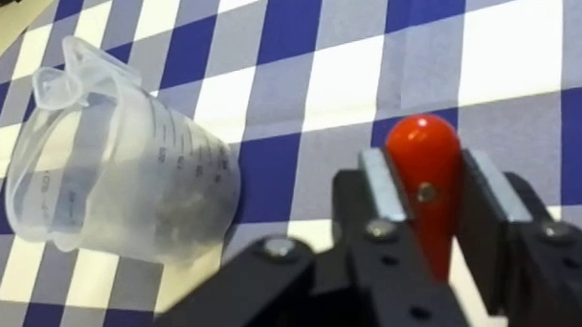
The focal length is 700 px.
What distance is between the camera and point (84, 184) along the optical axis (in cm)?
33.8

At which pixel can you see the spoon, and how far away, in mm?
(428,158), 168 mm

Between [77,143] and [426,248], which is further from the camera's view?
[77,143]

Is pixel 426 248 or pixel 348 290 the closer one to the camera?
pixel 348 290

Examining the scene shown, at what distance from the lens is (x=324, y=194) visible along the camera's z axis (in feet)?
1.035

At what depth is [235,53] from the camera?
1.290 ft

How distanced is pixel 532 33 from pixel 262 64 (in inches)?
5.87

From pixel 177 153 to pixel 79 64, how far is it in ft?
0.209

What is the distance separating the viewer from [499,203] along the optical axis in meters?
0.144

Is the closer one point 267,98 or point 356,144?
point 356,144

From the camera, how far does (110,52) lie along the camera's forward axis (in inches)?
19.14

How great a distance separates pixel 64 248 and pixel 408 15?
181mm

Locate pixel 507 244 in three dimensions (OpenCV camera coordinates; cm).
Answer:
(4.2, 1.6, 13.8)

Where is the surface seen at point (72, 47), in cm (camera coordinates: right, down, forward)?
(-10.6, -5.7, 33.9)

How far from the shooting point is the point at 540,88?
0.263 metres

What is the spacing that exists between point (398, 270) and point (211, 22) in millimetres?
326

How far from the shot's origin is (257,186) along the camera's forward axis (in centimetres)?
34.4

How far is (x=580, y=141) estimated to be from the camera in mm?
246
